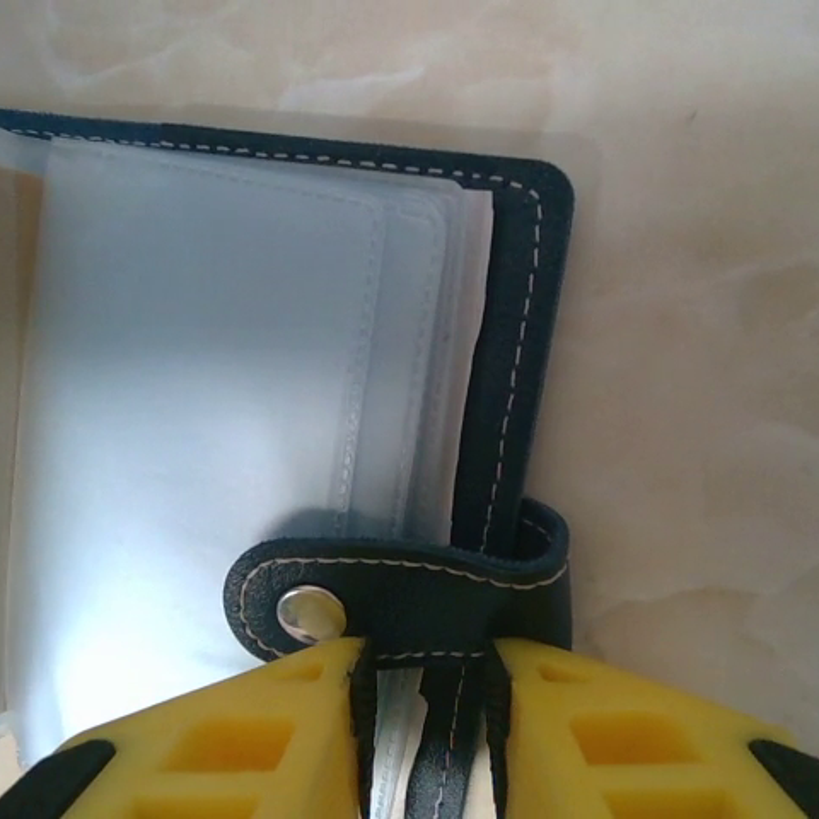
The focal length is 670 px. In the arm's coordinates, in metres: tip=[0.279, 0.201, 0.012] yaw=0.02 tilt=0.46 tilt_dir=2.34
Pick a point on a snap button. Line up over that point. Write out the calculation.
Snap button: at (309, 613)
Spot straight below the gripper: (433, 670)
Error right in the image ≈ -0.014 m
Error up in the image ≈ 0.010 m
Image right, in the arm's axes = (cos(yaw), sin(yaw)) = (cos(0.02), sin(0.02)) = (1.000, 0.020)
Image up, in the arm's axes = (-sin(yaw), cos(yaw)) = (-0.020, 1.000)
Move = error right · image right + error up · image up = -0.014 · (1.000, 0.020) + 0.010 · (-0.020, 1.000) = (-0.014, 0.010) m
Target = tip + move = (0.279, 0.201) + (-0.014, 0.010) = (0.265, 0.211) m
Length of the move = √((-0.014)² + 0.010²) = 0.017 m
Lined up already (within 0.02 m)? 0.017 < 0.02, so yes
